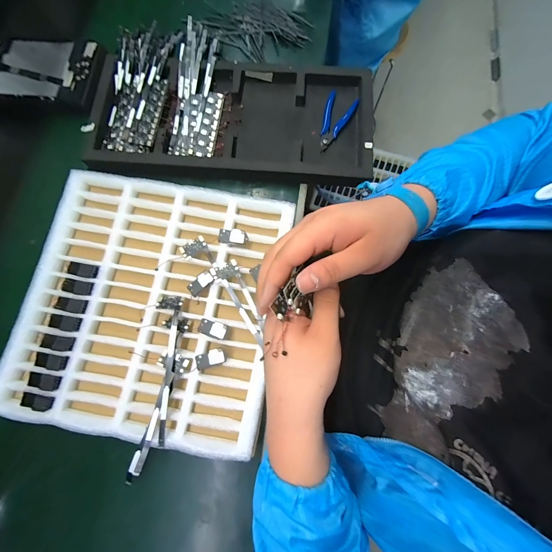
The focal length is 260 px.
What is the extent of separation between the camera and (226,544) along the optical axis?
337 millimetres

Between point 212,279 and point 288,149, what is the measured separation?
253 millimetres

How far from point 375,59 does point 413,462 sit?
3.618 ft

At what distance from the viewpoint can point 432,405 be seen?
20.6 centimetres

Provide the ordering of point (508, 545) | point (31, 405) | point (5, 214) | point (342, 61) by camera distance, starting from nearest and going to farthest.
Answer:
point (508, 545) → point (31, 405) → point (5, 214) → point (342, 61)

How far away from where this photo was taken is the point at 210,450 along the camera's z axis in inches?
12.34

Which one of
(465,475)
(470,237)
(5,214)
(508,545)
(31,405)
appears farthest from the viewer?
(5,214)

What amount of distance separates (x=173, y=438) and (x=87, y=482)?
185 millimetres

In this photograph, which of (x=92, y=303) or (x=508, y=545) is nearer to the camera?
(x=508, y=545)

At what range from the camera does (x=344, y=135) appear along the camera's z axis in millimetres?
457

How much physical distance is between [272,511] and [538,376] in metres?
0.217

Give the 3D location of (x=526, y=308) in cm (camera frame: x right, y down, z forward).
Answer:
(17.9, 2.3, 18.6)

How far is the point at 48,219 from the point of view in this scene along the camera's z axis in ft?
1.881

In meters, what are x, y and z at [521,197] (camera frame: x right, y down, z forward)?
(0.210, -0.067, 0.223)

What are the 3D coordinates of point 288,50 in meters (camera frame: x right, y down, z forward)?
(0.024, -0.443, 0.512)

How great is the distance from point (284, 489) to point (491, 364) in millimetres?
186

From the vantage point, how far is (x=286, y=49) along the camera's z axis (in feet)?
1.683

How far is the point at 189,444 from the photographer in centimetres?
31.5

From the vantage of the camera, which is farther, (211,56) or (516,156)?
(211,56)

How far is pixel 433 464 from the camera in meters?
0.187

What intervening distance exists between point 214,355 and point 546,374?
11.99 inches

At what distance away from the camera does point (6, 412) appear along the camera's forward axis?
1.068 ft

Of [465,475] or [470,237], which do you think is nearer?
[465,475]
